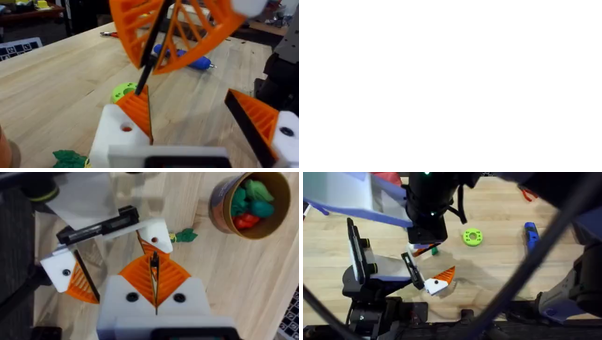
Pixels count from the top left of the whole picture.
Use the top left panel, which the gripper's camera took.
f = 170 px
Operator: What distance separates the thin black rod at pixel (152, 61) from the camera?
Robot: 13.0 centimetres or so.
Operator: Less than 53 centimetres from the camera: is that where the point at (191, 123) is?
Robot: Yep
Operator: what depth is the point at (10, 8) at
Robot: Depth: 122.9 centimetres.
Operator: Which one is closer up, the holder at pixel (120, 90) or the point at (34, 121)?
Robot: That's the point at (34, 121).
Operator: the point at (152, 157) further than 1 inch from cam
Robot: Yep
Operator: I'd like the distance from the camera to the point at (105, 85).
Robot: 46.1 centimetres.
